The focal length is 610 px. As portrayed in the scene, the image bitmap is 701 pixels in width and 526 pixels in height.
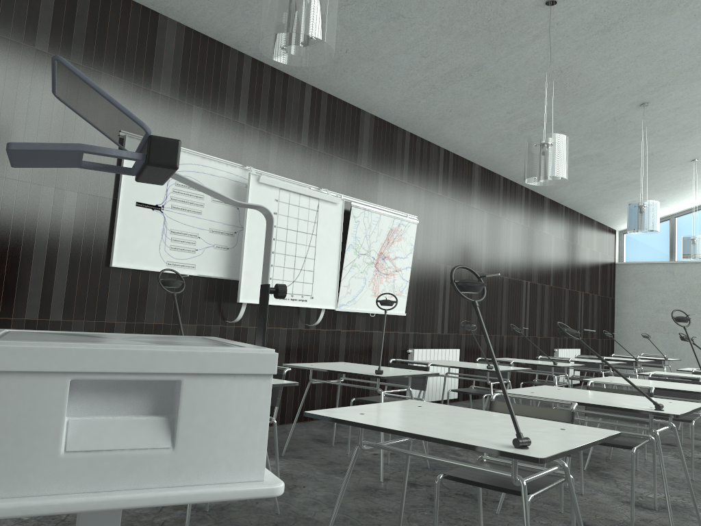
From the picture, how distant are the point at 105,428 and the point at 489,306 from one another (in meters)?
7.96

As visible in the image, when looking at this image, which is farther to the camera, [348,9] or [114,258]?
[348,9]

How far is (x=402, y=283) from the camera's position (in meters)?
6.85

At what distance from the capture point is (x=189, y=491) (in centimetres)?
111

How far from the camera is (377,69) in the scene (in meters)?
5.92

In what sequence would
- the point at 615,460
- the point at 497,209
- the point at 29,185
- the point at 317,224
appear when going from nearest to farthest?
the point at 29,185 < the point at 615,460 < the point at 317,224 < the point at 497,209

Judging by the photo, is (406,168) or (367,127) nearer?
(367,127)

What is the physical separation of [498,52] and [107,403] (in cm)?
572

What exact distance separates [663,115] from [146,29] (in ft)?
21.6

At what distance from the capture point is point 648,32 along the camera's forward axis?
608cm

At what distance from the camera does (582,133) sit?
808cm

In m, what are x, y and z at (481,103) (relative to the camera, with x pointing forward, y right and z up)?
(6.87, 1.48, 1.81)

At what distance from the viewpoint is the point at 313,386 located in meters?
5.88

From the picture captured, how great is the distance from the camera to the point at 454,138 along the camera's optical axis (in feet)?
25.0

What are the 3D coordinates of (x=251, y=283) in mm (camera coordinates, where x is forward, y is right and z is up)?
(5001, -815, -172)

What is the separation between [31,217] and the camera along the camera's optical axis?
12.8 ft

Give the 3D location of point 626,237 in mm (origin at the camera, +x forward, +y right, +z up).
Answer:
(13287, 6030, 562)

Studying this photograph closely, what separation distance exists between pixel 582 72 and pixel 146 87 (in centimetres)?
461

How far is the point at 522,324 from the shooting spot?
31.1 ft

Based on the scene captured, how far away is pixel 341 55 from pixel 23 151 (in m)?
4.77

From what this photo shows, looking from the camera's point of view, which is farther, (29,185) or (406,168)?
(406,168)

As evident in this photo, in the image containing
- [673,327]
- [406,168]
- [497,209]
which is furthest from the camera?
[673,327]

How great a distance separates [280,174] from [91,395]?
461 centimetres
